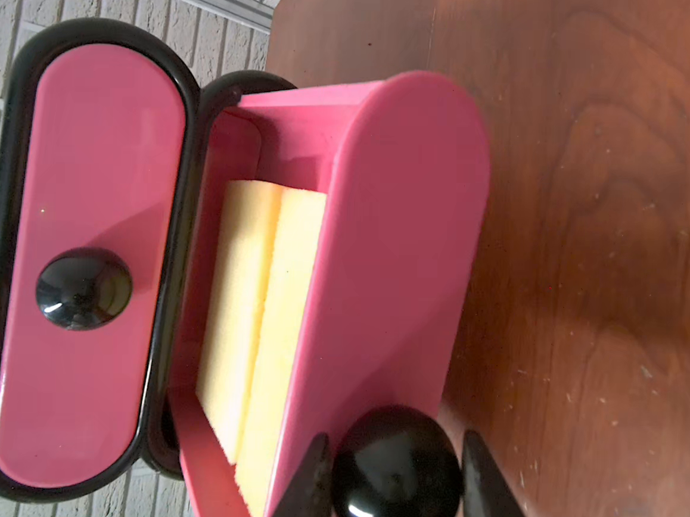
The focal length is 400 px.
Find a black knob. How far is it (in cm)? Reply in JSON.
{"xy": [396, 475], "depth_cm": 7.9}
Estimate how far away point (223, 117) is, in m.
0.212
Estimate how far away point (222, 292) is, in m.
0.205
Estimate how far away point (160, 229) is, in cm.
17.3
